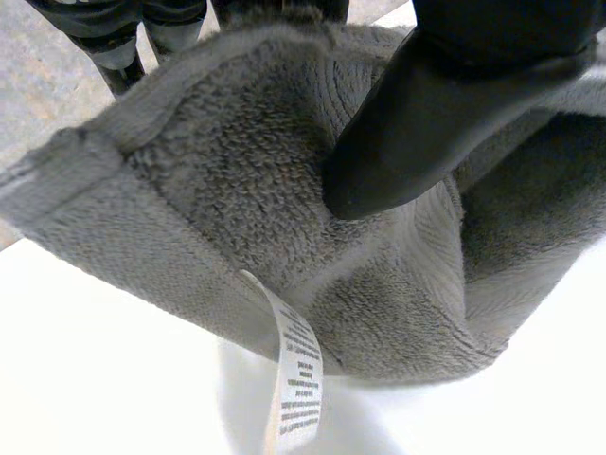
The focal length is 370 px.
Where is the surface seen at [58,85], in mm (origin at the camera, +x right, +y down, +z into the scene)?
(-378, -223, 567)

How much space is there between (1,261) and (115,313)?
0.35 m

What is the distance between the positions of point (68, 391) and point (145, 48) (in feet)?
1.76

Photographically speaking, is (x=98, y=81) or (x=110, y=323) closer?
(x=110, y=323)

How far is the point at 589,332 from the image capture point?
261 mm

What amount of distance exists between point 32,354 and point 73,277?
0.10 m

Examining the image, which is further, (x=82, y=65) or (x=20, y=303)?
(x=82, y=65)

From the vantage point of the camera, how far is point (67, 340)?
0.34 metres

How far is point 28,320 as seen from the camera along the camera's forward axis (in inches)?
15.12

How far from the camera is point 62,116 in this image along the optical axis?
0.58 meters

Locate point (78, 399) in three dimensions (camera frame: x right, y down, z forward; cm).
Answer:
(-17.4, 13.0, 28.4)

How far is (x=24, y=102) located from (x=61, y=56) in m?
0.09

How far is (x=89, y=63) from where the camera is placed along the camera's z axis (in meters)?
0.58

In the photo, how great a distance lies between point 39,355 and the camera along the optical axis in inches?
13.14

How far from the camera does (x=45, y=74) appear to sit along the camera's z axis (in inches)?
21.82

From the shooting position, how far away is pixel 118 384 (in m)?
0.29

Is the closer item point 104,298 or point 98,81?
point 104,298

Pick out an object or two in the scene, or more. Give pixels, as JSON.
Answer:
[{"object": "white care label", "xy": [298, 380]}]
